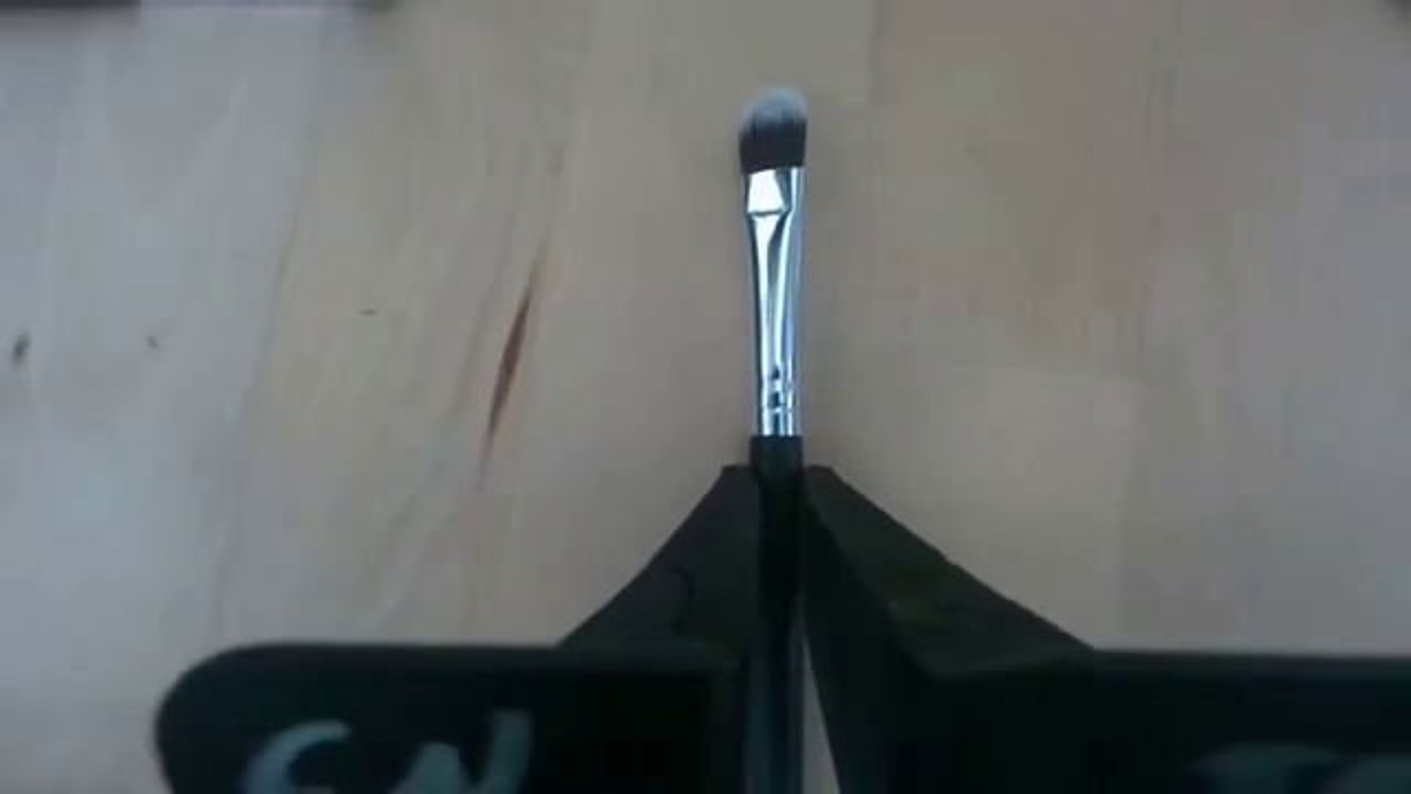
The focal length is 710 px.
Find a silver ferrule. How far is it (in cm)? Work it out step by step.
Position in the image: (772, 186)
Endpoints: (773, 170), (773, 435)
Apparent size = 435 - 170 = 265 px
Actual size: about 3.8 cm
Depth = focal length * actual size / apparent size = 710 * 3.8 / 265 = 10.2 cm
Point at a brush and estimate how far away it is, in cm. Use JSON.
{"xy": [777, 113], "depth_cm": 10.3}
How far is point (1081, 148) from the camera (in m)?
0.10
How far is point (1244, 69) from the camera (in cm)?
10.1
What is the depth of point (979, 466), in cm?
9.8
